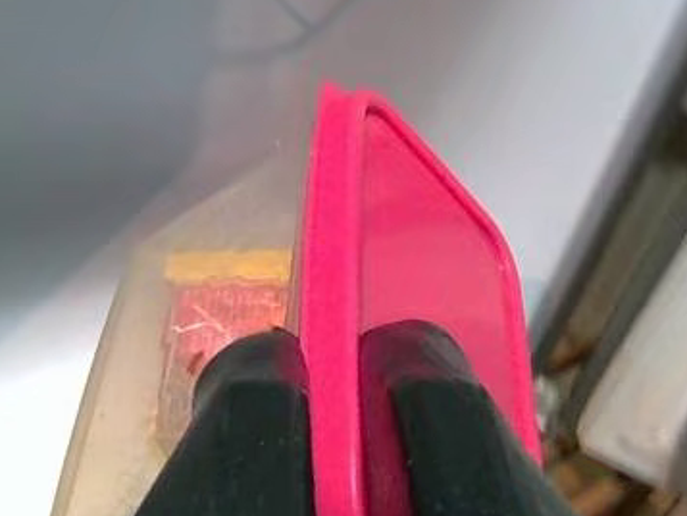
Camera distance of point (630, 29)?
(A) 146 centimeters (B) 49 centimeters (C) 28 centimeters (D) 84 centimeters
C
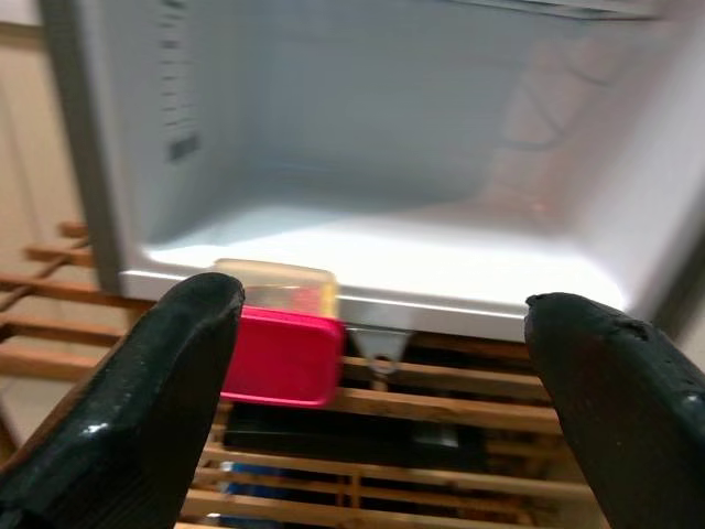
Camera distance of point (637, 25)?
(A) 44 centimeters (B) 31 centimeters
B
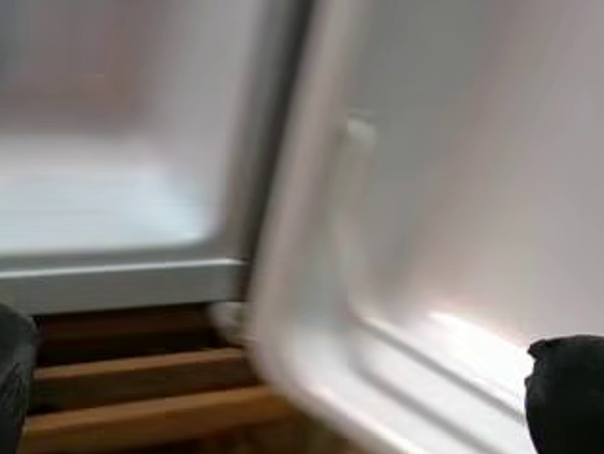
Camera distance of point (411, 149)?
(A) 22 centimeters (B) 11 centimeters (C) 8 centimeters (D) 16 centimeters
A
